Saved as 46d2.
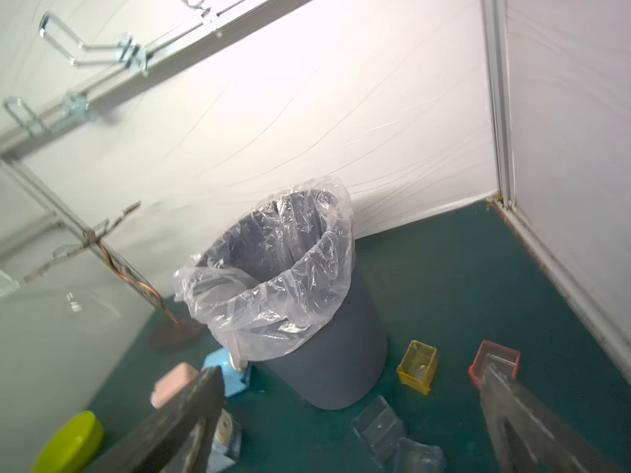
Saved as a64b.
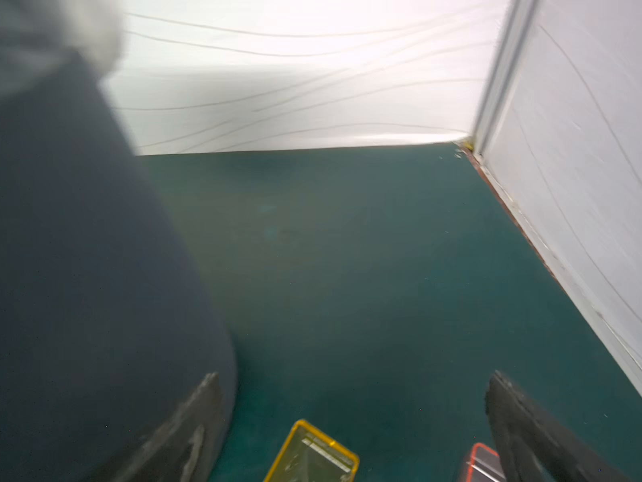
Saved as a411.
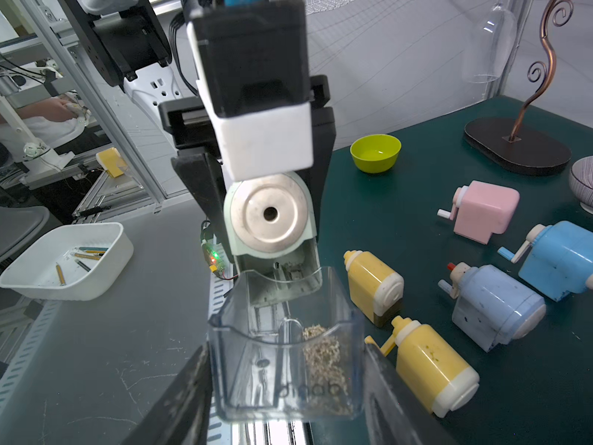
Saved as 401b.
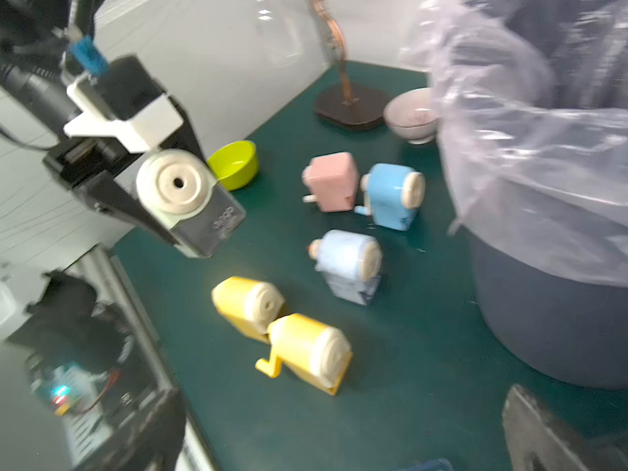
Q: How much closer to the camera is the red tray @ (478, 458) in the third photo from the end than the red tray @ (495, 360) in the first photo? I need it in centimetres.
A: 21.3 cm
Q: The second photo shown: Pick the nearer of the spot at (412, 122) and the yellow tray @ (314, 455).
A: The yellow tray @ (314, 455)
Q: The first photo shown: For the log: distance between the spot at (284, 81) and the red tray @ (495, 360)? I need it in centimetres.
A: Around 64.5 cm
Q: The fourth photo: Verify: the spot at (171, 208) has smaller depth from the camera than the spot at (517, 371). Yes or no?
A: Yes
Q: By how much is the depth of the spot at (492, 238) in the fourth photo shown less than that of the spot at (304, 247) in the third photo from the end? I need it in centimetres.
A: 11.6 cm
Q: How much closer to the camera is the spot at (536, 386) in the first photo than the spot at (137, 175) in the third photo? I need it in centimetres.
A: 33.0 cm
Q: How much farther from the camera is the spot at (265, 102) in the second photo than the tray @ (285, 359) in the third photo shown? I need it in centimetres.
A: 33.7 cm
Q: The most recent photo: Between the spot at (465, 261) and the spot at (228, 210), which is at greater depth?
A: The spot at (465, 261)
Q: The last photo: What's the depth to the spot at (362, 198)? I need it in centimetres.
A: Around 55.3 cm
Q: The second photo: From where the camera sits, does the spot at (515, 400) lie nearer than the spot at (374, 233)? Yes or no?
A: Yes
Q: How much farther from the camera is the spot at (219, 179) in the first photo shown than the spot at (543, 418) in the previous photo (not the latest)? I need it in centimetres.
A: 47.3 cm
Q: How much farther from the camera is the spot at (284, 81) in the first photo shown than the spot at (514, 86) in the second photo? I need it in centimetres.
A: 22.9 cm
